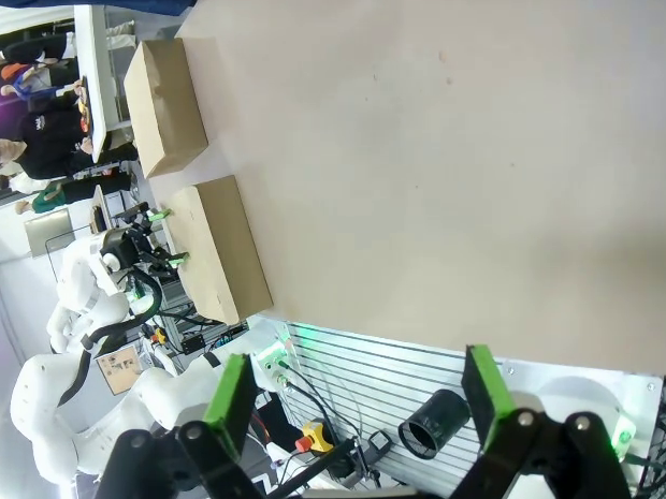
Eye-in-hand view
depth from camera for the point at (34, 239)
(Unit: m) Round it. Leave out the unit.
4.97
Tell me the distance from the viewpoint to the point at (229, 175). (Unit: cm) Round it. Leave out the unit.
64
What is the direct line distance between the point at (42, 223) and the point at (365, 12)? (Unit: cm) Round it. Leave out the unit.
669
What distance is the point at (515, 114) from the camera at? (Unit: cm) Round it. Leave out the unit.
27
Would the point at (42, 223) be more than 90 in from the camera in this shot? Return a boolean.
true
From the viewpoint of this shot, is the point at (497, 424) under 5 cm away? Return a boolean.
false
